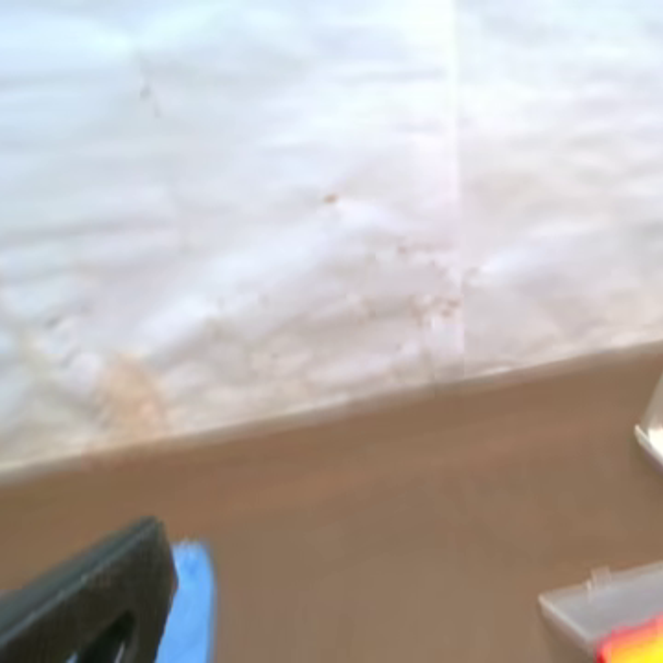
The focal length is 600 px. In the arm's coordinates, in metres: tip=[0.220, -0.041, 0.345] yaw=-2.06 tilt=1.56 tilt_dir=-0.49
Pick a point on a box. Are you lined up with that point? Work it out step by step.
Box: pixel (656, 628)
Going straight down, the gripper lands: below the picture
Offset right in the picture: about 0.140 m
Offset up in the picture: about 0.199 m
Picture right, in the arm's axes = (cos(yaw), sin(yaw)) = (cos(-2.06), sin(-2.06)) = (-0.470, -0.883)
Picture up, in the arm's axes = (-sin(yaw), cos(yaw)) = (0.883, -0.470)
Move = offset right * picture right + offset up * picture up = 0.140 * (-0.470, -0.883) + 0.199 * (0.883, -0.470) = (0.110, -0.217) m
Target = tip + move = (0.220, -0.041) + (0.110, -0.217) = (0.330, -0.258) m
Distance to move = sqrt(0.110^2 + (-0.217)^2) = 0.243 m
Lined up (within 0.02 m)? 0.243 >= 0.02, so no
